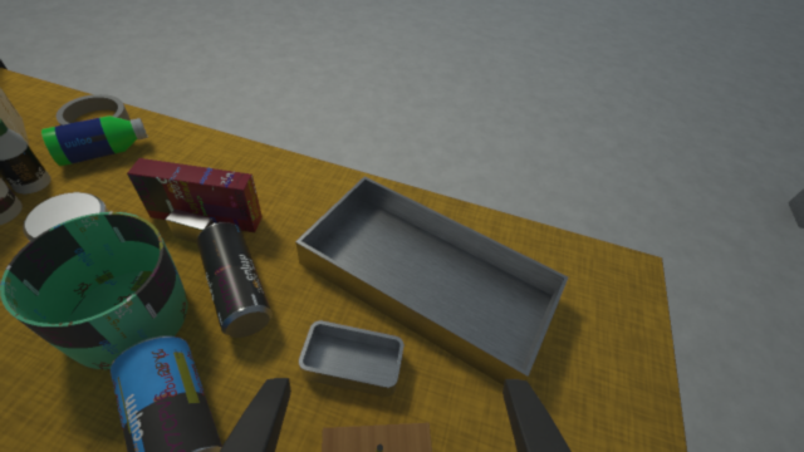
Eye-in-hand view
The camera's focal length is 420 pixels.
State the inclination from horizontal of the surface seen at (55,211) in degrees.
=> about 0 deg
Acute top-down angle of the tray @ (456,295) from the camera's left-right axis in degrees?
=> about 31 deg
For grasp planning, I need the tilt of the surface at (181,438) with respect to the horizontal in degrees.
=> about 20 deg
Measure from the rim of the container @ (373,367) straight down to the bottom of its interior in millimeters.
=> about 24 millimeters
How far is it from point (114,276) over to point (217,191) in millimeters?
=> about 154 millimeters
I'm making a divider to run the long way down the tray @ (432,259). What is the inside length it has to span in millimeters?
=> about 289 millimeters
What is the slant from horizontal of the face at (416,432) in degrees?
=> about 0 deg
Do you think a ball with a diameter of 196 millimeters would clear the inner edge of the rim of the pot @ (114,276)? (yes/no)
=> no
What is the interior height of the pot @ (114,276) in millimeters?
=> about 97 millimeters
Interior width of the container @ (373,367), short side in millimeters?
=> about 48 millimeters
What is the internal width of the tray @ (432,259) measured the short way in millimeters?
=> about 136 millimeters
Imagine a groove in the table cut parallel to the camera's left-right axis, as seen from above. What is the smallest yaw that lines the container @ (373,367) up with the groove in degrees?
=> about 10 deg
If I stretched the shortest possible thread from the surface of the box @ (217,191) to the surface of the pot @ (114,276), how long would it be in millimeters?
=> about 75 millimeters
